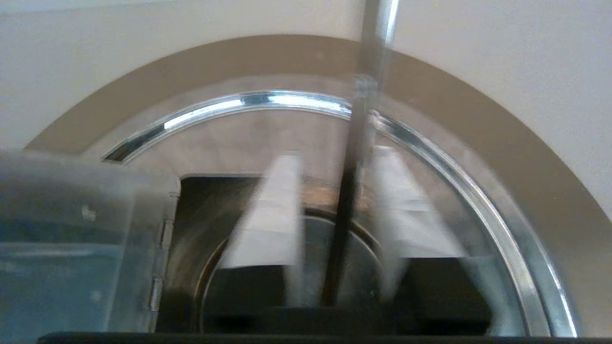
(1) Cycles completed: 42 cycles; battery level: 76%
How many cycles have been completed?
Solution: 42 cycles
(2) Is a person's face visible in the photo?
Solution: No, it is not.
(3) Measure how far the point at <502, 143> and the spot at <492, 91> are from each other. Spell it out.
Solution: three centimetres
(4) Is the spot at <245, 132> nearer to the point the photo was taken from than the spot at <184, 292>? Answer yes or no.
Solution: no
(5) Find the depth of the spot at <467, 158>. Spell it out.
Solution: fourteen centimetres
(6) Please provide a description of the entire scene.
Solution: The view shows a large round form with a shiny metallic ring and a brownish outer band, set against a pale surface. A thin metallic rod extends through the middle of the view between two blurred white and black gripper fingers. A translucent container with a bluish lower portion is at the left.
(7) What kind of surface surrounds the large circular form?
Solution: A plain, pale surface surrounds the circular form.
(8) Say whether the point at <502, 143> is located less than 20 centimetres from the camera that shot this. Answer yes or no.
Solution: yes
